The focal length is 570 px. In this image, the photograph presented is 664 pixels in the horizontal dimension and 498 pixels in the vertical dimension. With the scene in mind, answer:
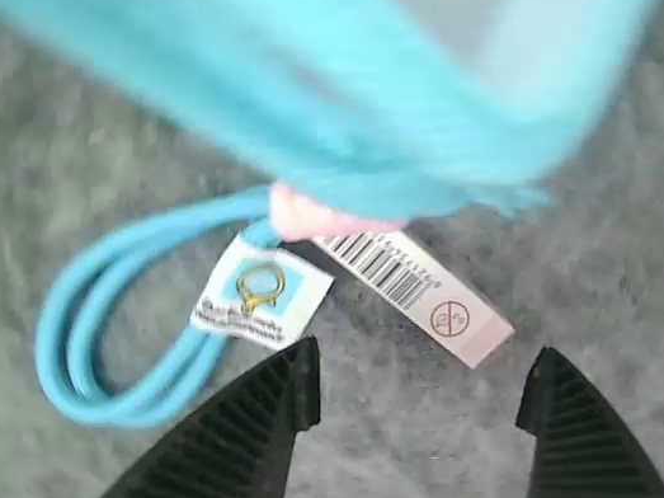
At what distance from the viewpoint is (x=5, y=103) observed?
0.145m

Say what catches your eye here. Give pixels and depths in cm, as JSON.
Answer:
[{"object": "paper tag", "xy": [415, 296], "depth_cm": 14.3}]

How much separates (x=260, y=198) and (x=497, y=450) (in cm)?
10.6

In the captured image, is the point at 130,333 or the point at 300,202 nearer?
the point at 300,202

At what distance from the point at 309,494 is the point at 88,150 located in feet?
0.382

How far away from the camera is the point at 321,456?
172 millimetres

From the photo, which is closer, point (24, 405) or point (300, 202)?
point (300, 202)

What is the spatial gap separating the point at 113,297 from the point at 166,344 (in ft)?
0.062

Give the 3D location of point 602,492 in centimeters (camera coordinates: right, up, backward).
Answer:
(4.1, -3.7, -8.4)

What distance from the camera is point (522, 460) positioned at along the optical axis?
174 mm

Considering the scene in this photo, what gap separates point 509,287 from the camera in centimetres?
15.9

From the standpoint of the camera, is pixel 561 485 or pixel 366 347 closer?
pixel 561 485

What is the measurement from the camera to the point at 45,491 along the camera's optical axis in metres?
0.173

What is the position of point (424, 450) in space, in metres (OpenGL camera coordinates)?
(0.028, -0.062, -0.172)

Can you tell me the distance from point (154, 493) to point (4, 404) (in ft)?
0.338

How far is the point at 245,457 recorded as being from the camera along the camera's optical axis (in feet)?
0.310

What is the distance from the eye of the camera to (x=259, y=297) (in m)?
0.154

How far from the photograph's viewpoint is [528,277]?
0.521ft
